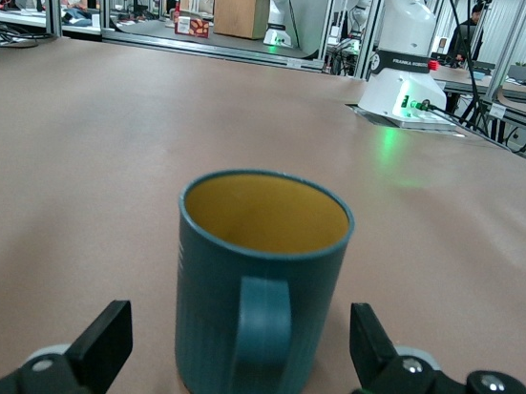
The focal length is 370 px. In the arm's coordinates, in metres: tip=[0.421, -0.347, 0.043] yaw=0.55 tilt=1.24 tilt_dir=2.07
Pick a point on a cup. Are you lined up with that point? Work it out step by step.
Cup: pixel (265, 234)
Where the gripper would land if it went straight down: (231, 388)
Gap right in the image ≈ 0.010 m
Gap up in the image ≈ 0.053 m
Image right, in the arm's axes = (cos(yaw), sin(yaw)) = (cos(0.55), sin(0.55)) = (0.853, 0.523)
Image up, in the arm's axes = (-sin(yaw), cos(yaw)) = (-0.523, 0.853)
Move = gap right · image right + gap up · image up = 0.010 · (0.853, 0.523) + 0.053 · (-0.523, 0.853) = (-0.019, 0.050) m
New position = tip + move = (0.421, -0.347) + (-0.019, 0.050) = (0.402, -0.297) m
Distance to move = √((-0.019)² + 0.050²) = 0.053 m
Lined up (within 0.02 m)? 0.053 ≥ 0.02, so no
